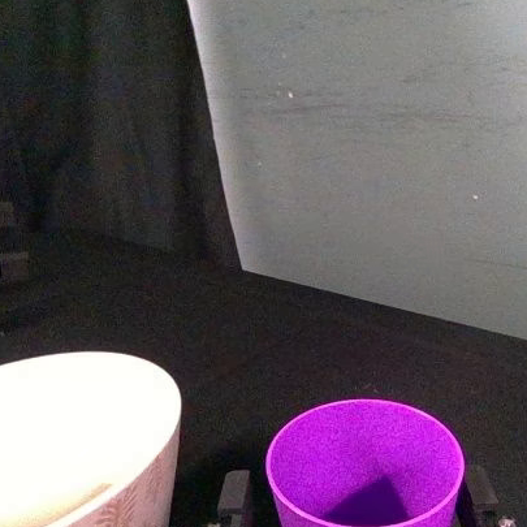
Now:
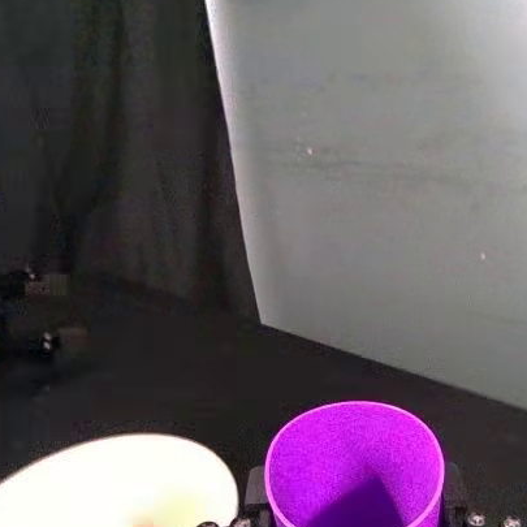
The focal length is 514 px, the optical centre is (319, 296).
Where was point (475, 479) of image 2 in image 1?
[471, 407]
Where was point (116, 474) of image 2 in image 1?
[56, 401]
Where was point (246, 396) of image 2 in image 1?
[220, 336]
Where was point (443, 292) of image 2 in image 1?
[434, 238]
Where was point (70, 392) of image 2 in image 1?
[29, 339]
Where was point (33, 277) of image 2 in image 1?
out of view
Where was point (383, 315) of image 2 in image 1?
[372, 268]
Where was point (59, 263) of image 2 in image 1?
[26, 220]
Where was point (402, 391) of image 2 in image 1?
[390, 326]
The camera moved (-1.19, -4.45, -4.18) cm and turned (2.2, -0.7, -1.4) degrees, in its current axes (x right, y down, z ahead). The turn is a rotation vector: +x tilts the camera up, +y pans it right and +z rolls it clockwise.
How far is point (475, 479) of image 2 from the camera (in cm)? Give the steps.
Same point in image 1: (471, 407)
Lens distortion: small
Without the rotation = (471, 407) rotated by (-2.2, 0.7, 1.4) degrees = (476, 432)
Parallax in y = 432 - 479 = -47 px
Pixels from centre = 432 - 296 = 136 px
Depth = (focal length · move down - pixels from centre · move ahead) / parallax = (514 · (-4.45) - 136 · (-4.18)) / (-47) = (-2287.3 - (-568.48)) / (-47) = -1718.82 / (-47) = 36.6 cm
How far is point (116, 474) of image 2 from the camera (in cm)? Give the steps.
Same point in image 1: (56, 401)
Lens distortion: small
Without the rotation = (56, 401) rotated by (-2.2, 0.7, 1.4) degrees = (59, 415)
Parallax in y = 415 - 474 = -59 px
Pixels from centre = 415 - 296 = 119 px
Depth = (focal length · move down - pixels from centre · move ahead) / parallax = (514 · (-4.45) - 119 · (-4.18)) / (-59) = (-2287.3 - (-497.42)) / (-59) = -1789.88 / (-59) = 30.3 cm
